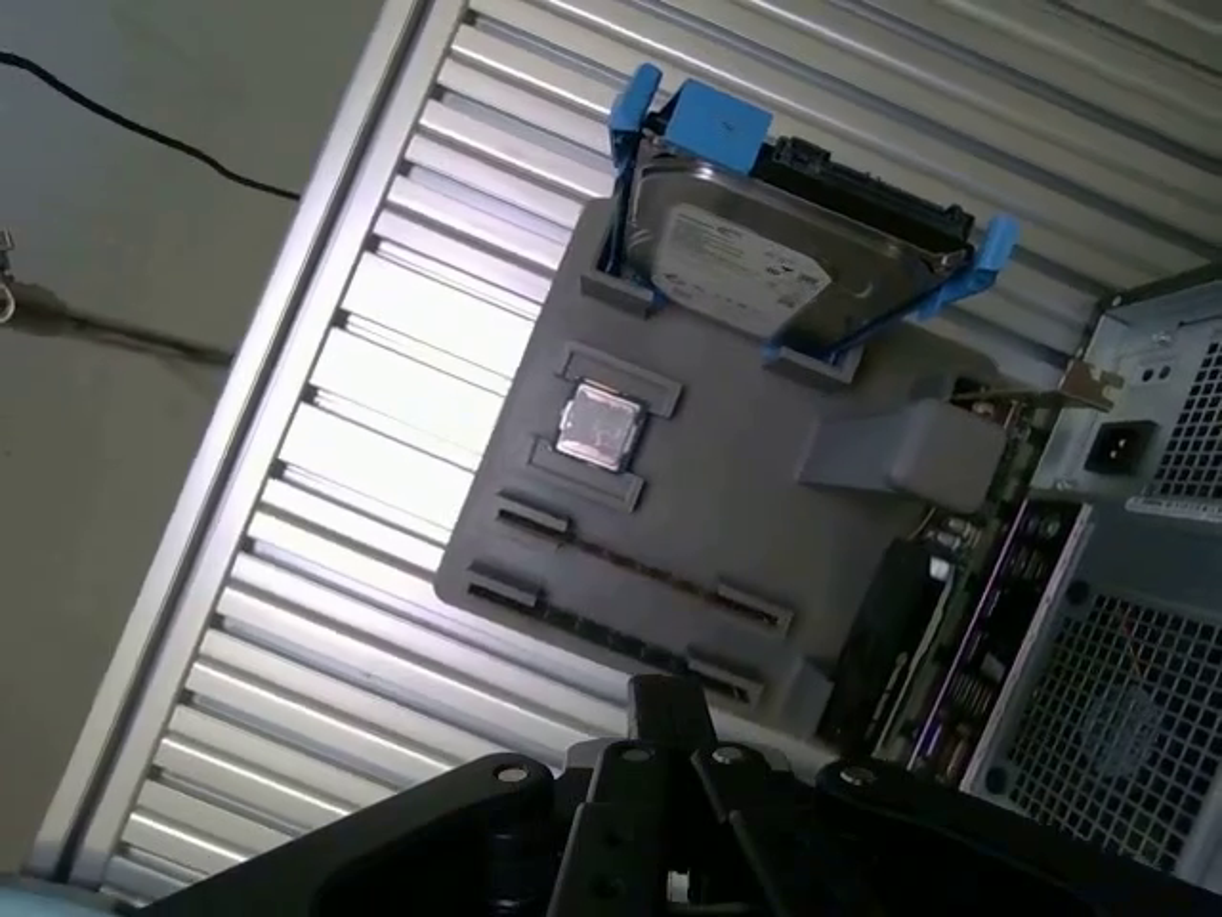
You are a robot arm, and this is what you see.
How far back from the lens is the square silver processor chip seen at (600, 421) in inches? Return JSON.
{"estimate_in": 13.7}
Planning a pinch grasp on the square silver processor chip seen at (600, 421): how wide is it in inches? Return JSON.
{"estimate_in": 1.4}
